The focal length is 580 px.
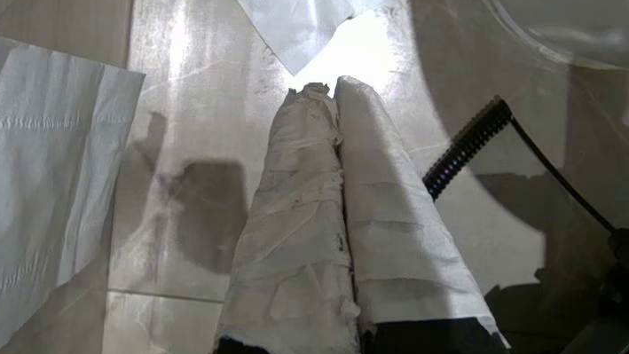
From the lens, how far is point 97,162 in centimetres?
25.1

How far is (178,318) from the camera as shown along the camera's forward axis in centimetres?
58.7

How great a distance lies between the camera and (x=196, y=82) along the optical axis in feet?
1.88

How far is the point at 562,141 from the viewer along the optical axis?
0.60 metres

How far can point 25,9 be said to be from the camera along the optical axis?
1.118ft

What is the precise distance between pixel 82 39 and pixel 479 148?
1.292 ft

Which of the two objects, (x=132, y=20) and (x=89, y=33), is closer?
(x=89, y=33)

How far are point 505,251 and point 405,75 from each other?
20.9 cm

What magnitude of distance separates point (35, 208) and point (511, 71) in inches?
20.14

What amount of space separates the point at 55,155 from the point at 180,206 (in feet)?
1.25

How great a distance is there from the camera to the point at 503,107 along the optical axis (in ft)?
1.94

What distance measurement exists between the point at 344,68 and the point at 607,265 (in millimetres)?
342

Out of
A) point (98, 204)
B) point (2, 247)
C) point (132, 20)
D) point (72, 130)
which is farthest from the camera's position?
point (132, 20)

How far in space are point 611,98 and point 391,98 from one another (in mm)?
222

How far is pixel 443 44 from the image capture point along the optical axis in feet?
1.92

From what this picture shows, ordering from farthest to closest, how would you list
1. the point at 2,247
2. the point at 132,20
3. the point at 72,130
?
the point at 132,20
the point at 72,130
the point at 2,247

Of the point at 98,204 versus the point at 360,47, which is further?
the point at 360,47

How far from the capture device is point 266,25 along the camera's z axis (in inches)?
22.45

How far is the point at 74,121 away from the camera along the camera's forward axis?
0.21m

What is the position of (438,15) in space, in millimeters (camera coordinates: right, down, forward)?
(125, -165, 583)

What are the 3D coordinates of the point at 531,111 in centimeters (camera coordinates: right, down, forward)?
(22.0, -6.8, 59.5)

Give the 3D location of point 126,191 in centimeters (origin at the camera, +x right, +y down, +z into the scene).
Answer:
(-19.2, 1.4, 56.8)

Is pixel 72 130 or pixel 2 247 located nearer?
pixel 2 247
